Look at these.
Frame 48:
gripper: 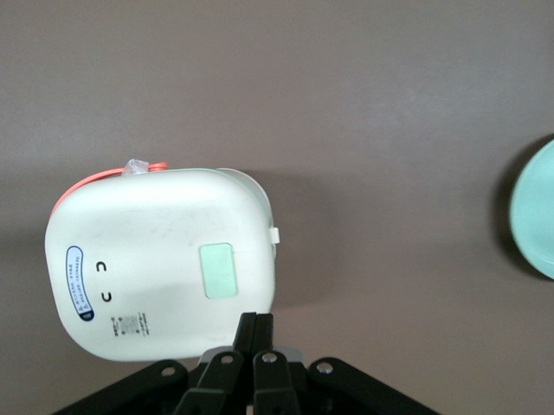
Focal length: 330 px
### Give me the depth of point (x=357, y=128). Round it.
about 42 cm

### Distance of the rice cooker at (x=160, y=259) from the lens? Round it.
about 26 cm

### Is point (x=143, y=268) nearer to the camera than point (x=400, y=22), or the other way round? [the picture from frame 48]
point (x=143, y=268)

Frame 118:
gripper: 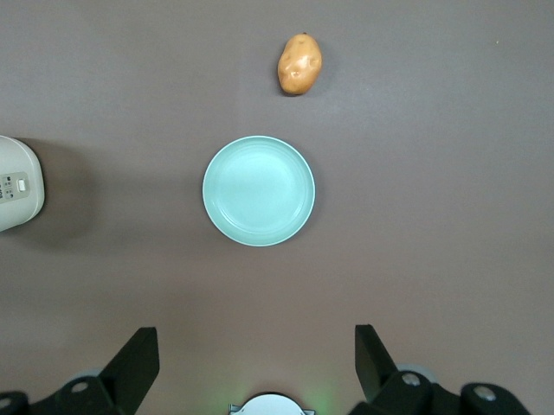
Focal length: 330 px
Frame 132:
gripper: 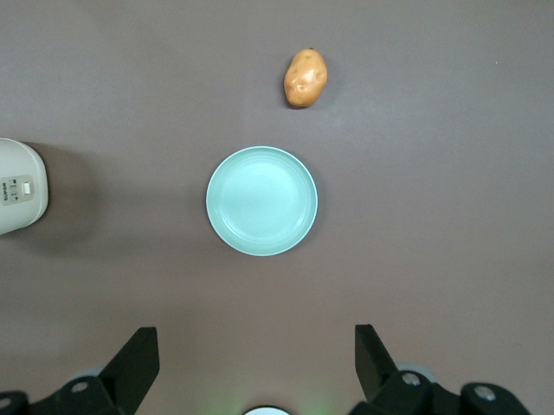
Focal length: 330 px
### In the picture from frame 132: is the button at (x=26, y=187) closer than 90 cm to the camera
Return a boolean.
true

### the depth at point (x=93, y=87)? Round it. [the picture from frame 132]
about 58 cm

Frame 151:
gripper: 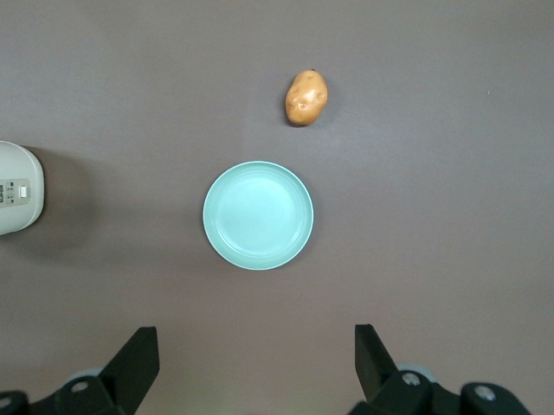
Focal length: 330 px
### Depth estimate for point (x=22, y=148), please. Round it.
about 57 cm

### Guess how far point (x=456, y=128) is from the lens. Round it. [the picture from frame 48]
about 42 cm

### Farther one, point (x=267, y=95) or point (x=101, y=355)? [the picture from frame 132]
point (x=101, y=355)

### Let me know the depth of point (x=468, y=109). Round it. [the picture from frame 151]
about 60 cm

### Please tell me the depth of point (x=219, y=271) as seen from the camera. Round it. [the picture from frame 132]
about 64 cm

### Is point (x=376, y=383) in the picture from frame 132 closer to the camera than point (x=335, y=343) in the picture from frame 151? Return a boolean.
true

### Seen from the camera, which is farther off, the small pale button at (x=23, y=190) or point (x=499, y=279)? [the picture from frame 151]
point (x=499, y=279)

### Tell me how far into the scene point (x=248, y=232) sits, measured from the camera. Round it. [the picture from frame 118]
about 61 cm

